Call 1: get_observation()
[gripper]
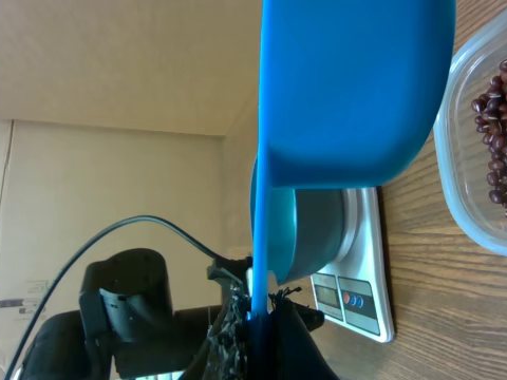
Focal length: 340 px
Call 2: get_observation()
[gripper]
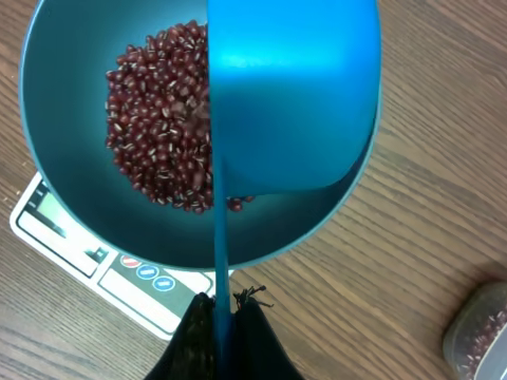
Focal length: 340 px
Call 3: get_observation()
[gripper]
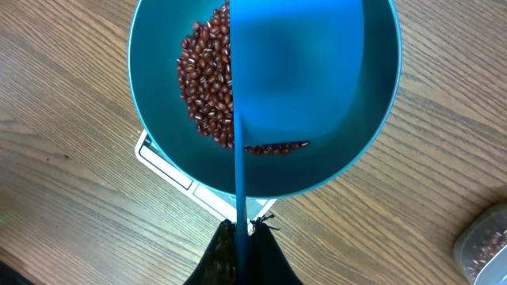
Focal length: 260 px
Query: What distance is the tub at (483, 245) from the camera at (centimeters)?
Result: Around 22.0 cm.
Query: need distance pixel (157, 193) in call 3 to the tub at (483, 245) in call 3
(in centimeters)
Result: roughly 32.2 cm
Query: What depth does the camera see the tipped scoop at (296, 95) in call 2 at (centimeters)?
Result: Depth: 8.9 cm.
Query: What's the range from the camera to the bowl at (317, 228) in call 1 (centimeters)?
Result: Close to 32.8 cm.
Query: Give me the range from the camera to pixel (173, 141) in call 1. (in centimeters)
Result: The camera is 112.7 cm from pixel (173, 141) in call 1.
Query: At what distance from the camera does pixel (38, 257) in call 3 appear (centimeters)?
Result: Estimated at 34.9 cm.
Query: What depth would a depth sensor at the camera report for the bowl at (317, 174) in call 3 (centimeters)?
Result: It's 17.1 cm away.
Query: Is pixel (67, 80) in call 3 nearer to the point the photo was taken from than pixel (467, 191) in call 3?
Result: No
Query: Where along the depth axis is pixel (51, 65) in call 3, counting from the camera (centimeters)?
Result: 28.8 cm or so.
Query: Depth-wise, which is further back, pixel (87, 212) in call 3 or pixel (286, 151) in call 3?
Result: Pixel (87, 212) in call 3 lies farther out.
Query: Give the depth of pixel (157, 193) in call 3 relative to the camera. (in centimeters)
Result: The depth is 30.0 cm.
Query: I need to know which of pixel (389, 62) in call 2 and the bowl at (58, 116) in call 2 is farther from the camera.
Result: Looks like pixel (389, 62) in call 2.
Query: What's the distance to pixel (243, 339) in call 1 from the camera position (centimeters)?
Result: It's about 6.8 cm away.
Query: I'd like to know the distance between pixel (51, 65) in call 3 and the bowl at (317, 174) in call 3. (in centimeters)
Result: About 31.4 cm.
